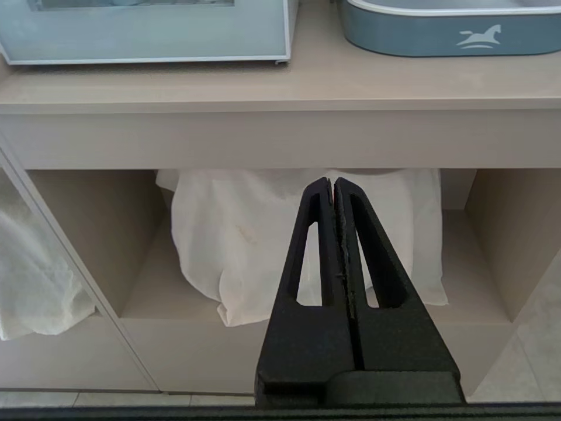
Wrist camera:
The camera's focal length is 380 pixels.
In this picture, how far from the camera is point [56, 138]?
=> 508 millimeters
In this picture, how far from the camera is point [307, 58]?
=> 530 millimeters
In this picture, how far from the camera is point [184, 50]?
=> 495 millimeters
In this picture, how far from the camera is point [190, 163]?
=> 522 millimeters
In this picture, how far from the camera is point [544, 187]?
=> 639 millimeters
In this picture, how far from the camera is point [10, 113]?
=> 481 millimeters
